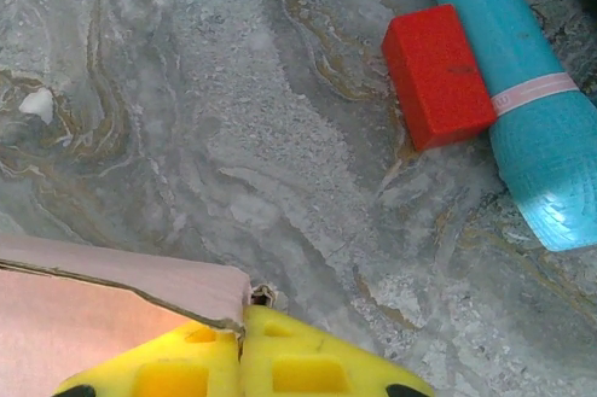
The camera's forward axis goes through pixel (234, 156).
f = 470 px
Question: Can you work out the 3D position of the teal tube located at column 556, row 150 relative to the camera? Please use x right, y up, z backward and give the numbers in cm.
Answer: (12.8, 0.2, -18.6)

